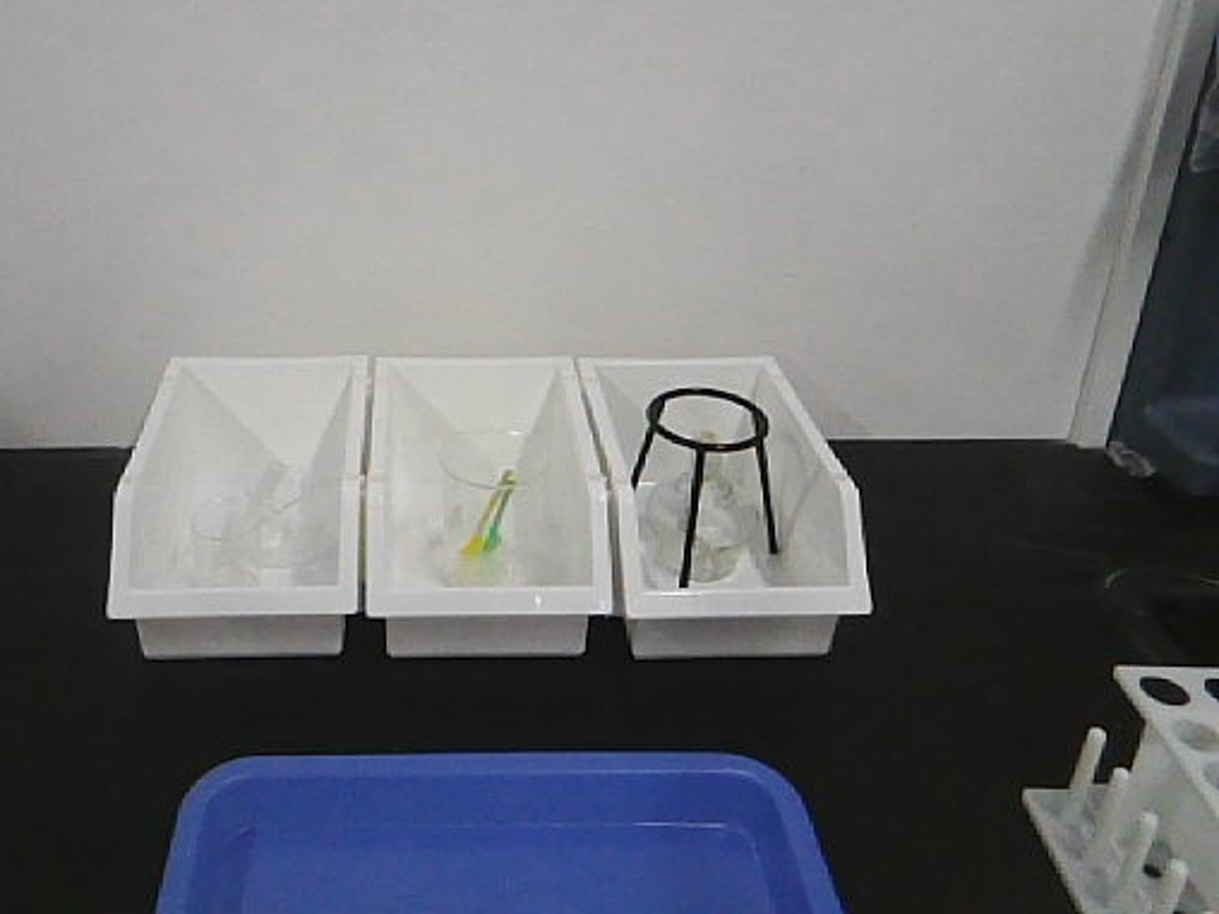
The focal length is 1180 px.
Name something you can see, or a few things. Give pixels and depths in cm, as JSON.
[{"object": "black wire tripod stand", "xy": [682, 392], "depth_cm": 91.5}, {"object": "glass flask in right bin", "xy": [725, 543], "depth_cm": 85.0}, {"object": "grey pegboard drying rack", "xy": [1169, 416], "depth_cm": 96.7}, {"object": "glassware in left bin", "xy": [233, 538], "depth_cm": 87.6}, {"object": "beaker in middle bin", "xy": [481, 490], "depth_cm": 93.7}]
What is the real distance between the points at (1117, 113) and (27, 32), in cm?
83.4
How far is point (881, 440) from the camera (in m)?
1.030
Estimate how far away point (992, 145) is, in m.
0.927
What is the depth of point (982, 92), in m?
0.906
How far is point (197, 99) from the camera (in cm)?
89.1
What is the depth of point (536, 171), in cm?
92.2
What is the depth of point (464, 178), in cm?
92.4
